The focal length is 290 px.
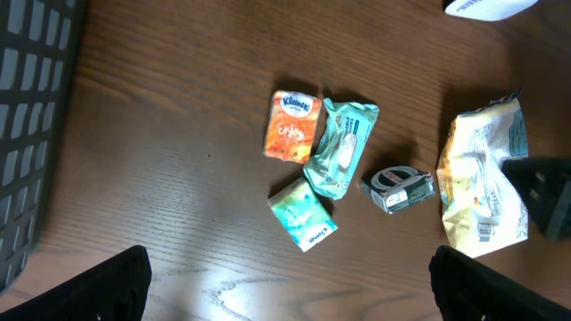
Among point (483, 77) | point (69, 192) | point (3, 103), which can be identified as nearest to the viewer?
point (3, 103)

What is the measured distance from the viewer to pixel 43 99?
243 mm

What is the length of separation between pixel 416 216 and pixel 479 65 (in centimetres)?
21.7

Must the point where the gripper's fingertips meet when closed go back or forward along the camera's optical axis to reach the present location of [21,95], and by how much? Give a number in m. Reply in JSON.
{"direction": "forward", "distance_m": 0.114}

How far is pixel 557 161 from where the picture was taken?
10.71 inches

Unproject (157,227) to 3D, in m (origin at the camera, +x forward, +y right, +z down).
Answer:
(0.338, -0.152, 0.078)

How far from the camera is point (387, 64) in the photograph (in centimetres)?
35.5

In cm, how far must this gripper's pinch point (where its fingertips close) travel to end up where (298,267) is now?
30.7

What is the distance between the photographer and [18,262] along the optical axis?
0.914ft

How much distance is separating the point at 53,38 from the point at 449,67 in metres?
0.423

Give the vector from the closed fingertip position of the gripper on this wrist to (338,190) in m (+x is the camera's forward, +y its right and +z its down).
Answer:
(0.240, 0.060, 0.000)

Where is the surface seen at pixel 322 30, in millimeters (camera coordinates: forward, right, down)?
(333, 40, -150)

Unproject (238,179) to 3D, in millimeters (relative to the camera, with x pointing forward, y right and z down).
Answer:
(346, -58, 22)

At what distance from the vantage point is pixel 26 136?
23.0 cm

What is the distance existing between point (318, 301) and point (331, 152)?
216mm

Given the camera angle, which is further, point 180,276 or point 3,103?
point 180,276

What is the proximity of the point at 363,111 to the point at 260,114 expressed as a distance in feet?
0.384

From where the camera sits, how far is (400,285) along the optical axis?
0.419 m

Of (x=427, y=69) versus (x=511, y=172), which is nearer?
(x=511, y=172)

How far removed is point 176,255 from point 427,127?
358 millimetres

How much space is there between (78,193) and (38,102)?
0.384 feet

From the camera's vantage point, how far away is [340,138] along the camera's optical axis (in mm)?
328

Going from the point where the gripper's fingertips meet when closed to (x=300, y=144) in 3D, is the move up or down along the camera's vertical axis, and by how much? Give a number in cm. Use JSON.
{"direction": "up", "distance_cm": 5.2}

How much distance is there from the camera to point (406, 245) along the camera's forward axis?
0.409m

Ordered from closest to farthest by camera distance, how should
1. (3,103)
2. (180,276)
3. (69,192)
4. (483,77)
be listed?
(3,103), (69,192), (180,276), (483,77)

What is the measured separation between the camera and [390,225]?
0.397m

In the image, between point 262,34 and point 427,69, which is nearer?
point 262,34
